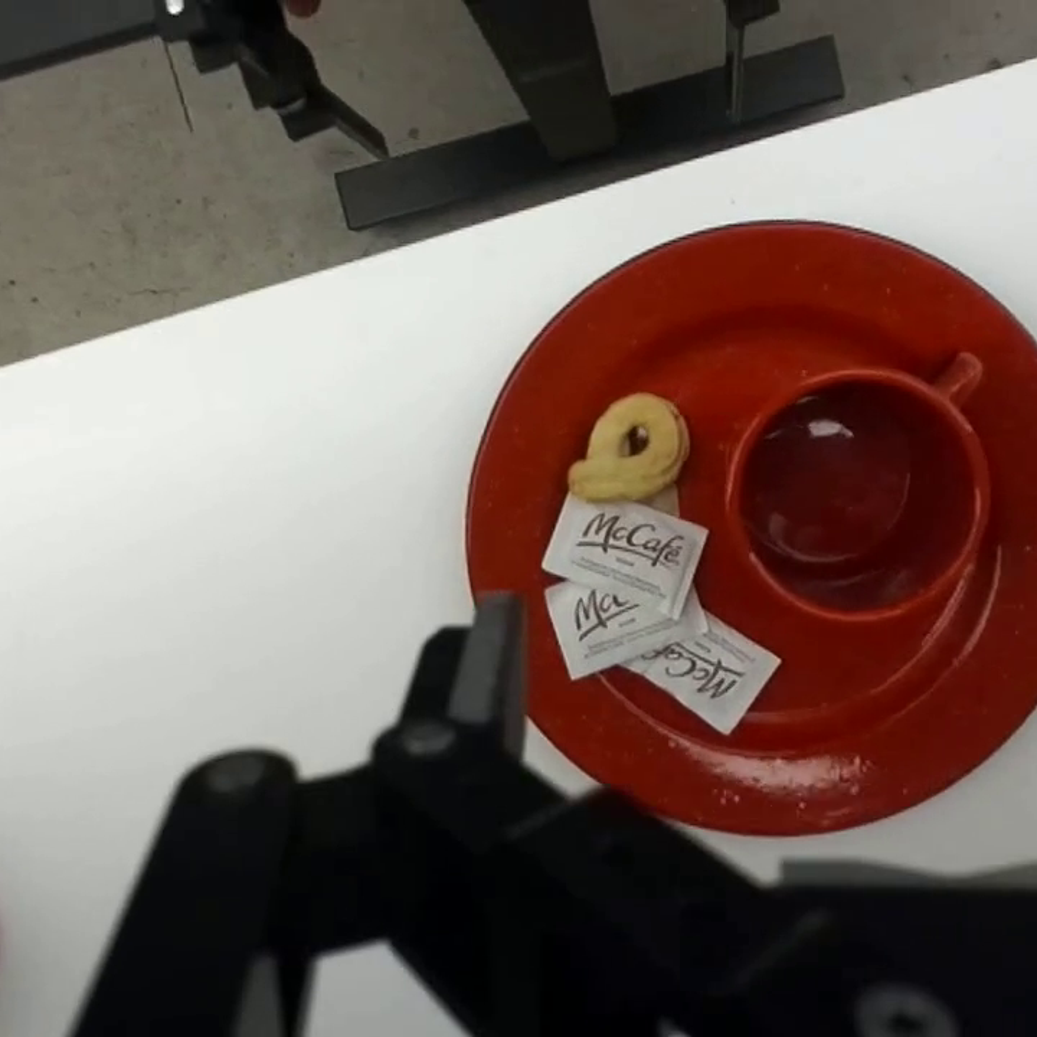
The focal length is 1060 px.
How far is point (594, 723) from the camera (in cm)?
46.8
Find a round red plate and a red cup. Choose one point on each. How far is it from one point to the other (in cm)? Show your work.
Round red plate: pixel (524, 477), depth ≈ 45.8 cm
Red cup: pixel (859, 491), depth ≈ 45.4 cm
Difference across the image ≈ 14.4 cm
Depth difference = 45.8 − 45.4 = 0.4 cm
Distance = √(difference across the image² + depth difference²) = √(14.4² + 0.4²) = 14.4 cm
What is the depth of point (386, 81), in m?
1.47
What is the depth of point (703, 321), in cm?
44.3
